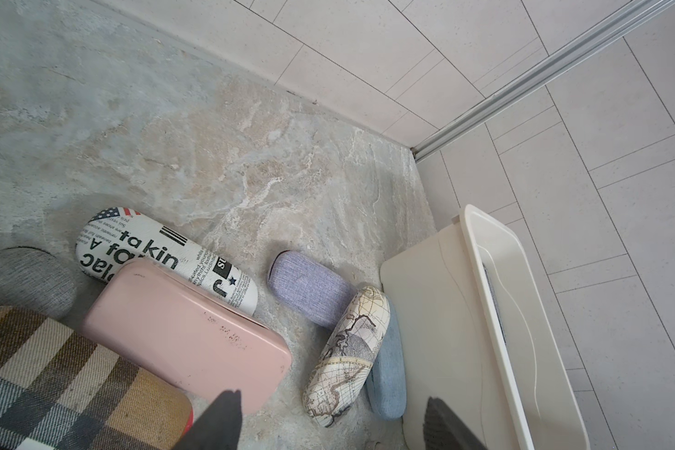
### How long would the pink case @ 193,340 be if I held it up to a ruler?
Roughly 159 mm.

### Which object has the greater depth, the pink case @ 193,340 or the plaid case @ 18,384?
The pink case is further.

